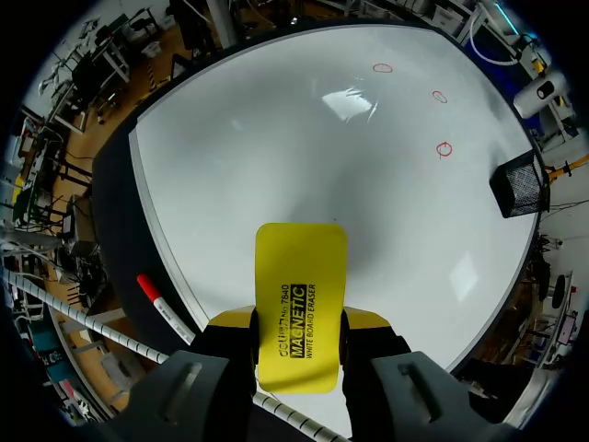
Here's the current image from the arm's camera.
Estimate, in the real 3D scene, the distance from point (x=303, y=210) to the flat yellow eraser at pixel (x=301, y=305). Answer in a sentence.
That's roughly 105 mm.
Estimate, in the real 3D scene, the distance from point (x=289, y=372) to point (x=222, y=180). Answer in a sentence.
That's roughly 178 mm.
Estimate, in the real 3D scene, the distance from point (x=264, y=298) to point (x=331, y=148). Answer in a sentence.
That's roughly 159 mm.
